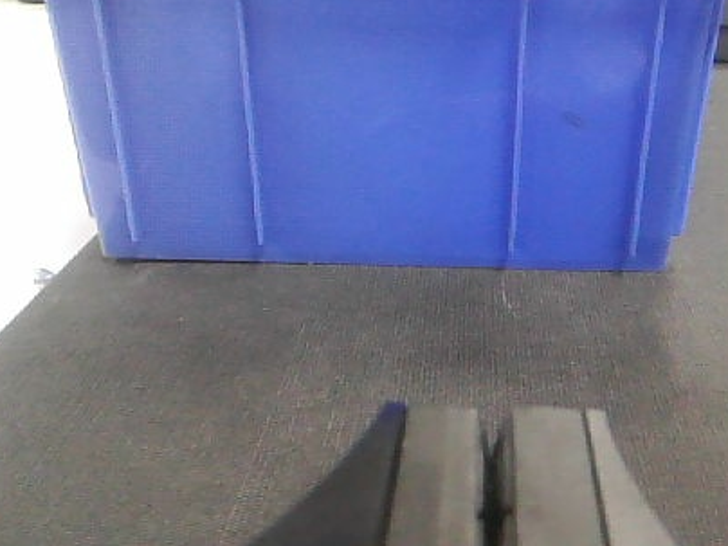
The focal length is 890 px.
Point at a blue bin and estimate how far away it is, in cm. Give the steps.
Pixel: (310, 74)
Opposite edges: (62, 70), (707, 85)
Size in pixels = √((707 - 62)² + (85 - 70)²) = 645 px
True size ≈ 31.8 cm
Distance from the camera = focal length · true size / size in pixels = 890 · 31.8 / 645 = 43.9 cm
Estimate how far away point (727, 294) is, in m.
0.48
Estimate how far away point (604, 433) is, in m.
0.11
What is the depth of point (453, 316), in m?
0.44
